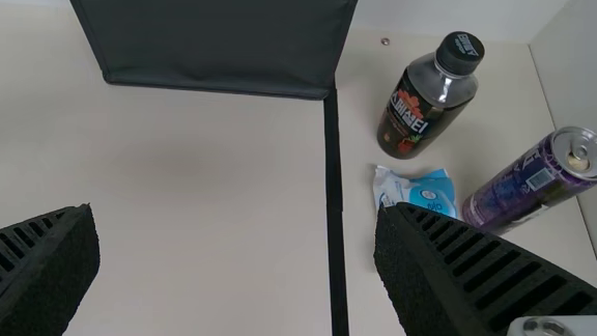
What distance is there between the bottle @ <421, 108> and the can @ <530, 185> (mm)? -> Close to 125 millimetres.
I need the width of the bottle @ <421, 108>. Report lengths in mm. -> Probably around 72 millimetres.
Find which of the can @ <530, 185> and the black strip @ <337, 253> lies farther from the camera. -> I think the black strip.
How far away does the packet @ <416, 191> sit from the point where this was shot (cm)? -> 43.0 centimetres from the camera.
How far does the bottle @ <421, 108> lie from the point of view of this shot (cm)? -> 41.9 centimetres, roughly.
